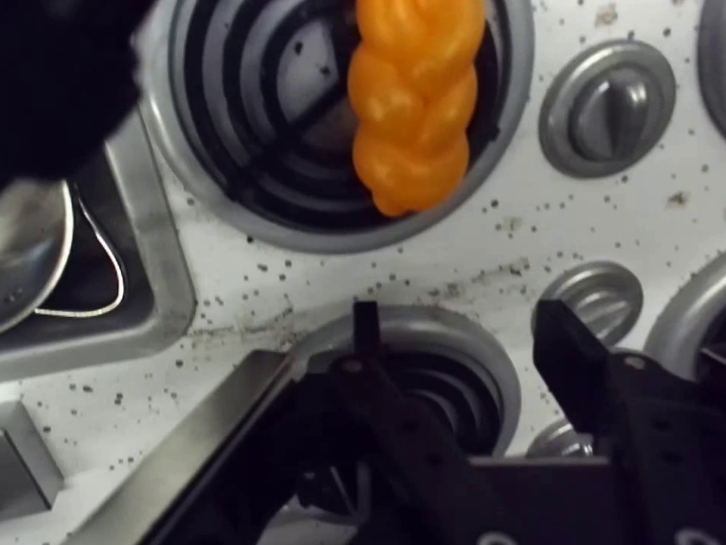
Prompt: Please tell me whether the point at <621, 332> or the point at <87, 353> is farther from the camera.
Response: point at <621, 332>

Prompt: How far is the point at <506, 253> from where the picture was taken, in cm?
Response: 22.9

Prompt: Give the depth of the point at <487, 239> relative to the camera. I need it in cm.
Response: 22.4

